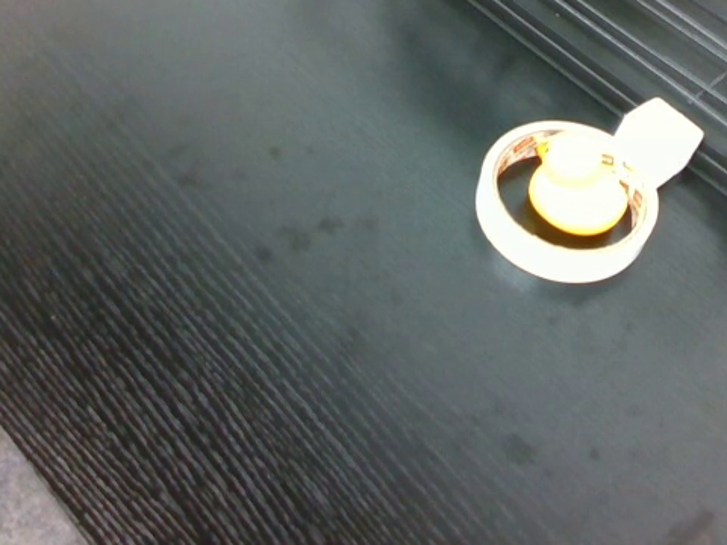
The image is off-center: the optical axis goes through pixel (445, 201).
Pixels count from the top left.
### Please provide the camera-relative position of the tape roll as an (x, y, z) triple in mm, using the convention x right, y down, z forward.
(51, 30, 459)

